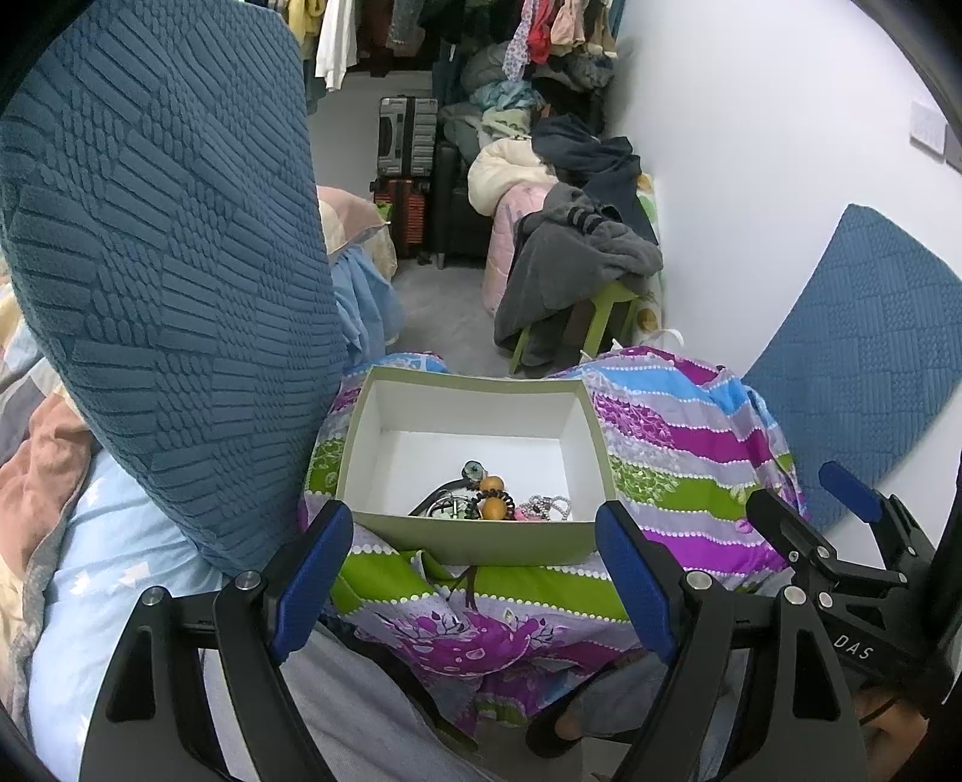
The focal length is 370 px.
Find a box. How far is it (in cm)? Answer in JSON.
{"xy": [415, 430], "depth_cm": 47.0}
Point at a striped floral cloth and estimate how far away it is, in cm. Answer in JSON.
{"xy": [692, 441], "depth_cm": 51.7}
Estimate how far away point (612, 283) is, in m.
0.848
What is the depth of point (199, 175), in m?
0.160
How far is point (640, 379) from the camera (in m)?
0.593
